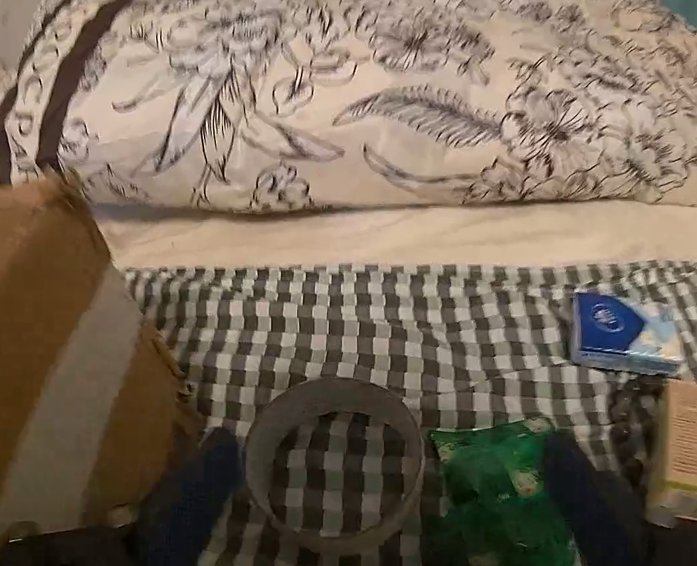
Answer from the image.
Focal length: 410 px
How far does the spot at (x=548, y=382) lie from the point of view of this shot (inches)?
8 inches
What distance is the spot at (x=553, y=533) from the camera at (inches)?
5 inches
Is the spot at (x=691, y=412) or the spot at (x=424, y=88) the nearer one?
The spot at (x=691, y=412)
